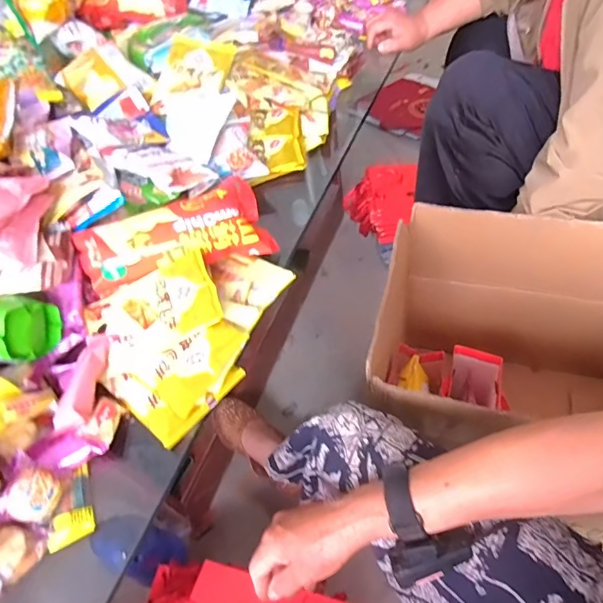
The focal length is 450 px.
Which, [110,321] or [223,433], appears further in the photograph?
[223,433]

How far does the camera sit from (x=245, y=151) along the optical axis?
658 millimetres

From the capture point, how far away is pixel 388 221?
998 millimetres

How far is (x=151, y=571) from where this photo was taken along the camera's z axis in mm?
727

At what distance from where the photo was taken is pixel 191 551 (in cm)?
79.8

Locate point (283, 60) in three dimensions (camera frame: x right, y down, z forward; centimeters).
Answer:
(-2.4, -41.4, 83.1)

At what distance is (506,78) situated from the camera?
703mm

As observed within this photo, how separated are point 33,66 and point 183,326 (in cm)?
69.5

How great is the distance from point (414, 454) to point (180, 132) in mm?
526

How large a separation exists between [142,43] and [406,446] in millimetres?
836

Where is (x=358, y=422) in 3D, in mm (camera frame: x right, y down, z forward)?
(58, 123, 433)

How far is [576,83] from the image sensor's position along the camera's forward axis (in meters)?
0.585

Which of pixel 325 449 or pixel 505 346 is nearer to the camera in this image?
pixel 325 449

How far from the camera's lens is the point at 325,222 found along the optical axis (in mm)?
1221

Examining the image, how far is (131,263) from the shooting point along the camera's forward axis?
21.10 inches

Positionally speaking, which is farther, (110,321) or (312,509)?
(110,321)

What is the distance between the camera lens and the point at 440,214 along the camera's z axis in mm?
710

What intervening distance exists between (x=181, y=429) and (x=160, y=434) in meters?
0.022

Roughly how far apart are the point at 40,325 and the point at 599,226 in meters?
0.744

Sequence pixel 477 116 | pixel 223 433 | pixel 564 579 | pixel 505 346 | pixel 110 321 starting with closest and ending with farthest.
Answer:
pixel 564 579, pixel 110 321, pixel 477 116, pixel 223 433, pixel 505 346

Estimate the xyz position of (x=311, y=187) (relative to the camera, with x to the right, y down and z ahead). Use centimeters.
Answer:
(3.2, -27.5, 114.2)

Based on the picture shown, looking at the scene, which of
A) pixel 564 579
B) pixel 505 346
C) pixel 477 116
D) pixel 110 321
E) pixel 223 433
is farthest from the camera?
pixel 505 346

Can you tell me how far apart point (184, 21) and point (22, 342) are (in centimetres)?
61.9
